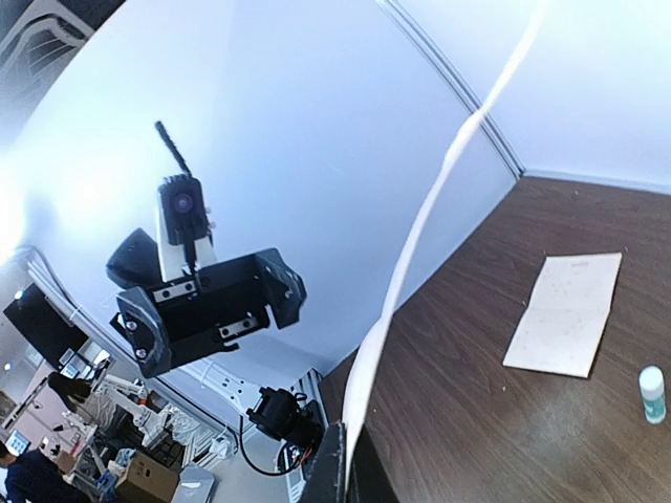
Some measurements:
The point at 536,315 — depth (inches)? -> About 18.7 in from the camera.
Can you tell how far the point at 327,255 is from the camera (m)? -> The depth is 0.774 m.
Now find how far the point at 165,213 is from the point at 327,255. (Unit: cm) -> They're about 54.1 cm apart.
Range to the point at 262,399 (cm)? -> 58.7 cm from the camera.
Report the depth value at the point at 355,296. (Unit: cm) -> I'd estimate 80.9 cm.
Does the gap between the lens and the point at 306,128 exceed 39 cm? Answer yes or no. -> Yes.
